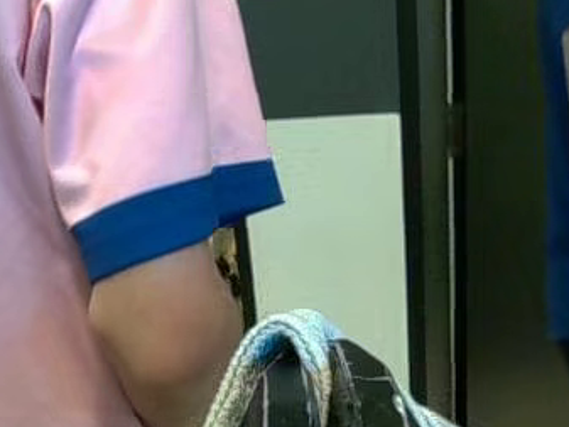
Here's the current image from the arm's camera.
What's the depth of the surface at [73, 254] in this frame?
=> 320 mm.
Estimate depth: the surface at [78, 61].
=> 297 mm.
Is the surface at [147, 355] nearer than 500 mm to the camera or not? Write 1 for yes and 0 for no.
=> 1
